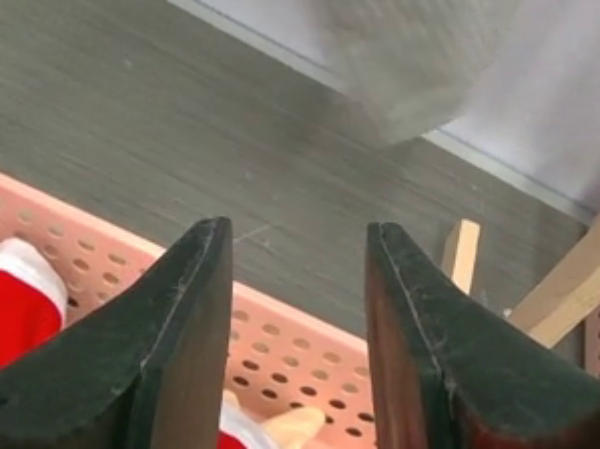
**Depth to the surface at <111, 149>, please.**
51.0 cm.

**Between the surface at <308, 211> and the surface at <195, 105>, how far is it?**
~10.1 cm

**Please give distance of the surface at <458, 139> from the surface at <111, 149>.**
About 24.8 cm apart.

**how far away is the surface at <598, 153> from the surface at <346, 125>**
~17.7 cm

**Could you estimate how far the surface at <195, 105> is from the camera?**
Looks like 55.2 cm.

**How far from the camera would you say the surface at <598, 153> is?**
Roughly 59.7 cm from the viewpoint.

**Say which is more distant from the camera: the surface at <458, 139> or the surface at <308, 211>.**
I think the surface at <458, 139>.

